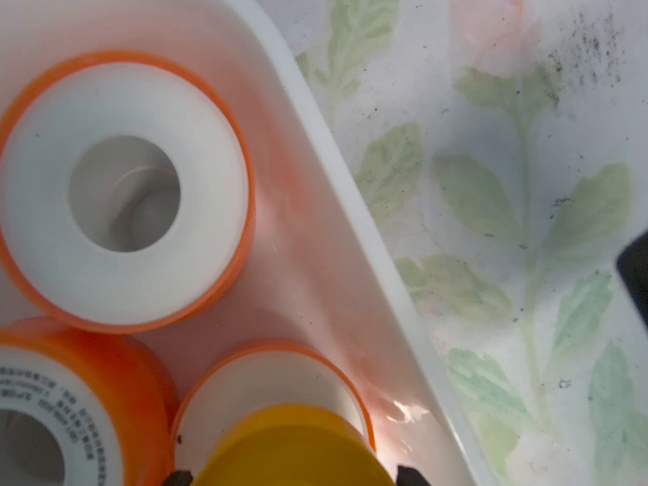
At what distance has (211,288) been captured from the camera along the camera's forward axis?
90mm

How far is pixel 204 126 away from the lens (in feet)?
0.31

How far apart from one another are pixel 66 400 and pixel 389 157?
14.2cm

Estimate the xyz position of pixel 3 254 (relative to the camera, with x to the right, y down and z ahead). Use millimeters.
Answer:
(-82, 3, 81)

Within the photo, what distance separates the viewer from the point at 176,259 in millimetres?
88

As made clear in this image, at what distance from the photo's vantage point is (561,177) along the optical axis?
175 millimetres

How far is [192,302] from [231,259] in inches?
0.59

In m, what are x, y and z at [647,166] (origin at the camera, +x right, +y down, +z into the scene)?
(0.151, -0.033, 0.184)

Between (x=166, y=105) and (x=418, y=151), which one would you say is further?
(x=418, y=151)

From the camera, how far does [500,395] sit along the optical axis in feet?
0.52

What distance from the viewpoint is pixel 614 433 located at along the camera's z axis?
166 mm

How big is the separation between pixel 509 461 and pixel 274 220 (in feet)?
0.47

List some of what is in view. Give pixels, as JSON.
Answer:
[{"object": "yellow tape roll", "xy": [292, 460]}]

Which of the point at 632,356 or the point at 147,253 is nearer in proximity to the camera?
the point at 147,253

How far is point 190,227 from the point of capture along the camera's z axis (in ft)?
0.29

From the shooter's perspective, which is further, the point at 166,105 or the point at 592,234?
the point at 592,234

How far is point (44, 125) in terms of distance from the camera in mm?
86

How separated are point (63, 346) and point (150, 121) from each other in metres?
0.06
